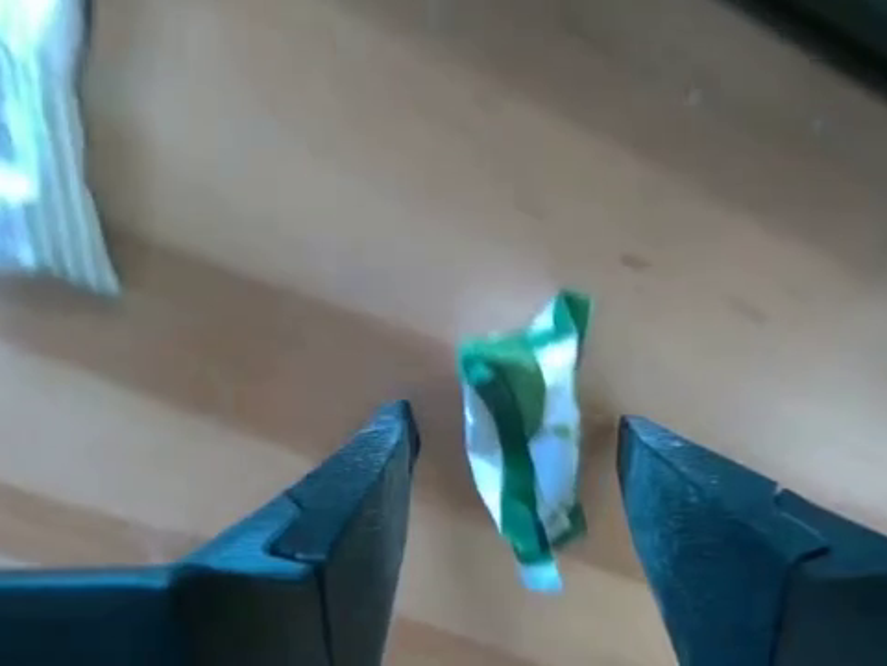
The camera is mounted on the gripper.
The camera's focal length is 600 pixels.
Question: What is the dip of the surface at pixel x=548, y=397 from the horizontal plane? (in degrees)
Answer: Approximately 14 degrees

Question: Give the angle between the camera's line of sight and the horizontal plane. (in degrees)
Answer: Approximately 69 degrees

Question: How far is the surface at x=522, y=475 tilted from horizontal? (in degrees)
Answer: Approximately 9 degrees

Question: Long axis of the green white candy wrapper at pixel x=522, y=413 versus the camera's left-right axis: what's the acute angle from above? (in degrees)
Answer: Approximately 87 degrees

